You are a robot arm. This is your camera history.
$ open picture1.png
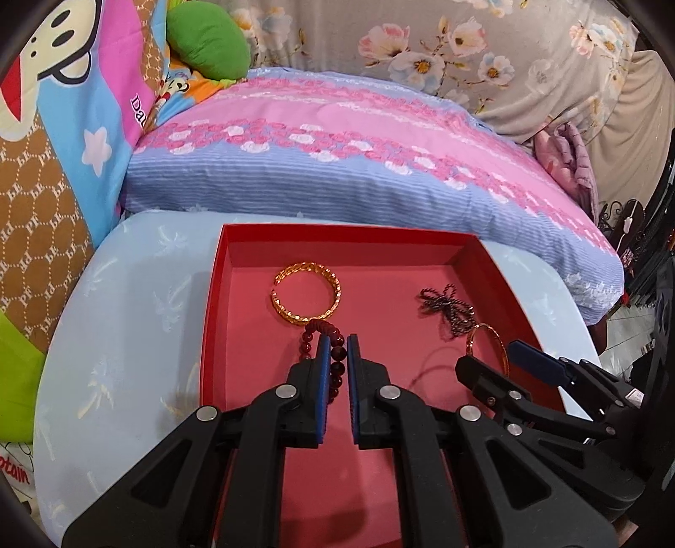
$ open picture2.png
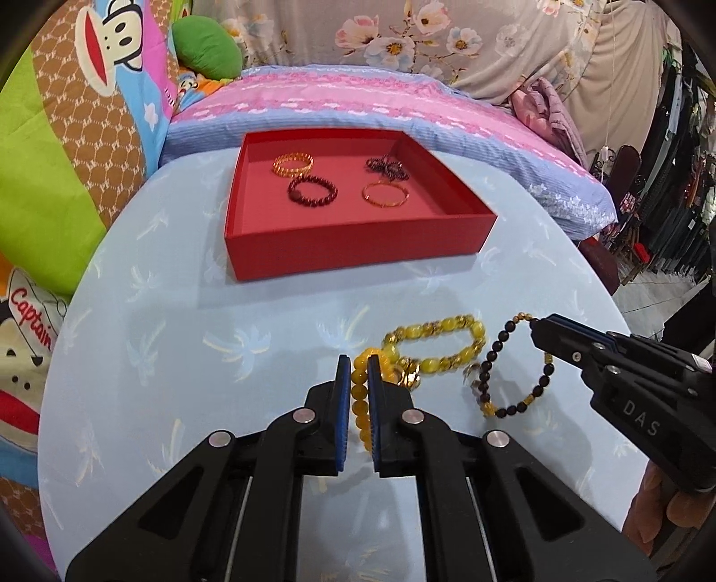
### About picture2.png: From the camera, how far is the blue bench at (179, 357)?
16.4cm

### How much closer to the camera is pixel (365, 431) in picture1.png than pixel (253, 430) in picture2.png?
8.2cm

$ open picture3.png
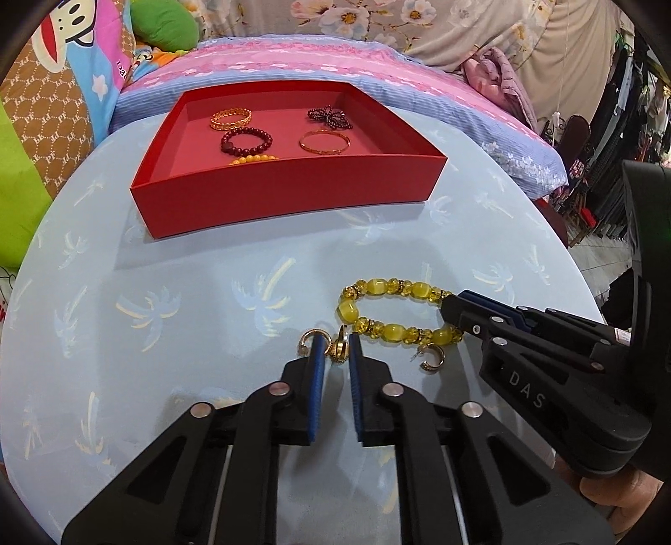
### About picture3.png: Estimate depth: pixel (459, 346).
14.9cm

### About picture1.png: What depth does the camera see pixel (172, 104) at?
34.2cm

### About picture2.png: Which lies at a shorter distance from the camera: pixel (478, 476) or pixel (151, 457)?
pixel (478, 476)

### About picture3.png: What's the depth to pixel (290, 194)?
17.1cm

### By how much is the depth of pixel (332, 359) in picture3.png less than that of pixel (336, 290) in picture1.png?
8.0cm

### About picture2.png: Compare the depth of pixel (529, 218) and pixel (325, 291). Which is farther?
pixel (529, 218)

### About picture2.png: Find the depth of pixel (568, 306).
24.3cm

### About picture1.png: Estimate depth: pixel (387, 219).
33.0cm

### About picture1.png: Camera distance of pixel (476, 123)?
82.8cm

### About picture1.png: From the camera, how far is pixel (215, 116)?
35.8cm

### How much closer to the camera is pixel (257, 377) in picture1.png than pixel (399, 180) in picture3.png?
3.3cm

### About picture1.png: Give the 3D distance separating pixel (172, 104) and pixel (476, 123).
105.8cm

